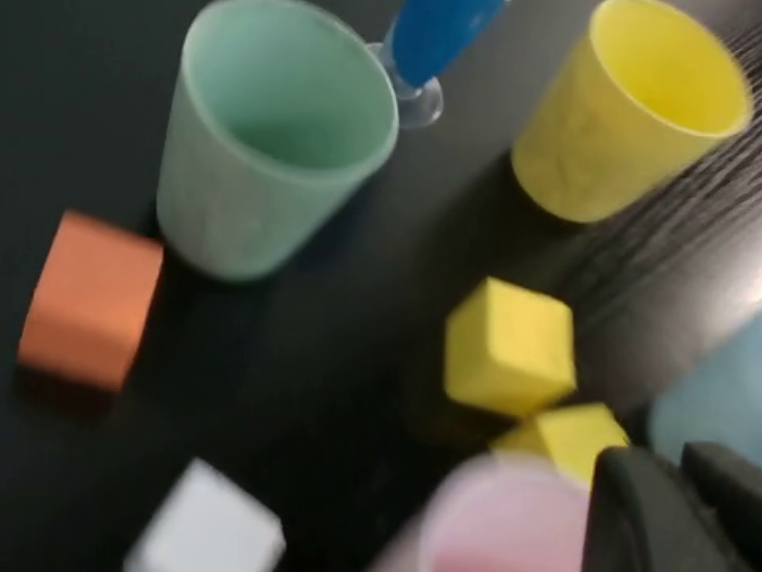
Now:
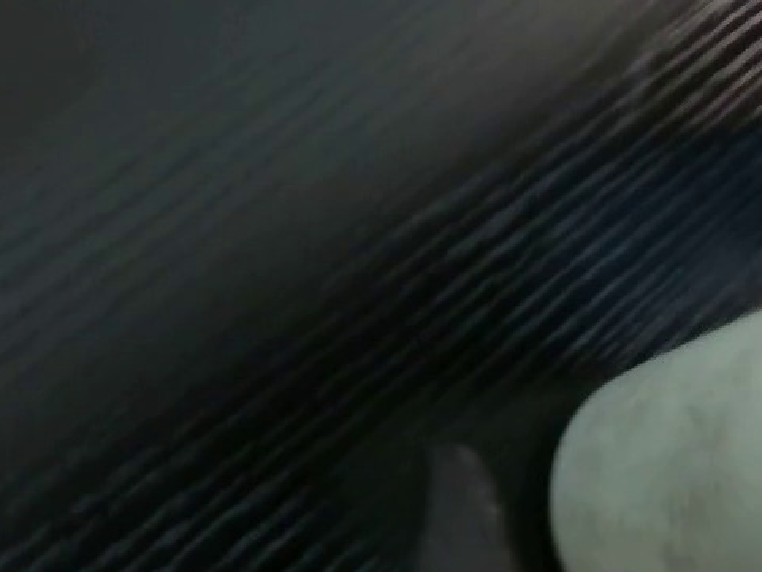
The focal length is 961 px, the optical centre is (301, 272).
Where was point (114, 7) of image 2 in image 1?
out of view
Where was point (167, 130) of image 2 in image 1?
out of view
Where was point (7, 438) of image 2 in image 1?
out of view
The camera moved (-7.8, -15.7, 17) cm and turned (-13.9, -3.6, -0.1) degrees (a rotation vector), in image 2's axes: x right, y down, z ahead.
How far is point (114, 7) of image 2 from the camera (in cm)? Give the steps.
Match in image 1: out of view, so can't triangulate
Depth by eye ≈ 22.3 cm
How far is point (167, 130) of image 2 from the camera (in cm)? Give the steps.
Match in image 1: out of view, so can't triangulate
Depth by eye ≈ 21.5 cm
